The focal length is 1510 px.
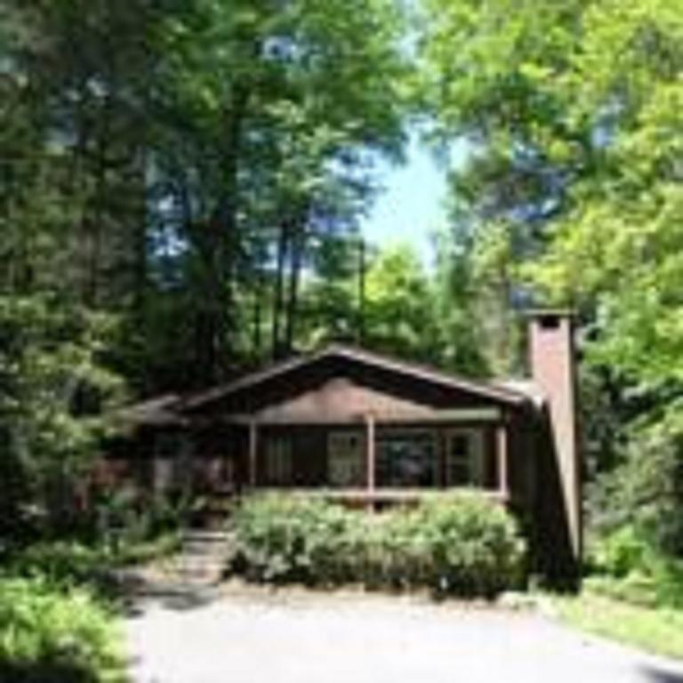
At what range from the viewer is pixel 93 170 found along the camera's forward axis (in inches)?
1484

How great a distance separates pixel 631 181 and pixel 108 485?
581 inches

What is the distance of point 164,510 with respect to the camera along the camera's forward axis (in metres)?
31.5

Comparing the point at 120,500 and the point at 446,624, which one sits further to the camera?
the point at 120,500

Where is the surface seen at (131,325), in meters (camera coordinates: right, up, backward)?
(-5.88, 0.46, -42.28)

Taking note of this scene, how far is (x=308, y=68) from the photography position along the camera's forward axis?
46.9m

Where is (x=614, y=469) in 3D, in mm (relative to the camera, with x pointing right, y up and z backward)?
(6760, -3165, -37531)

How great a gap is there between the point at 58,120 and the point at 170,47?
18.3 ft

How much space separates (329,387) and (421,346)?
22388 mm

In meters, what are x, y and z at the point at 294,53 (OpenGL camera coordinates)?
(-1.46, 8.98, -47.25)

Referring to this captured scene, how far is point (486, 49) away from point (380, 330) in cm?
1887

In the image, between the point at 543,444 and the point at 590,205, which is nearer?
the point at 590,205

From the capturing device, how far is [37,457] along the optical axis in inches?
679

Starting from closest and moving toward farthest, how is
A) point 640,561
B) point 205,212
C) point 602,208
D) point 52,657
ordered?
point 52,657, point 602,208, point 640,561, point 205,212

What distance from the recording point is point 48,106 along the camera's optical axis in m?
35.2

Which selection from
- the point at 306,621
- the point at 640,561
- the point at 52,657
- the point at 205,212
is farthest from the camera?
the point at 205,212

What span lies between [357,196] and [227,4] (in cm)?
717

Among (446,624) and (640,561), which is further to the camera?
(640,561)

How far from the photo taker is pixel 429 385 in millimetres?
30797

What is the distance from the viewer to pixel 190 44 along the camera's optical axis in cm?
4316

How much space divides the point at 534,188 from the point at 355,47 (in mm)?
8106

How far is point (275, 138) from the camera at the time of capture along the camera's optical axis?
45125mm

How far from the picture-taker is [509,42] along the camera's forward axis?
1425 inches
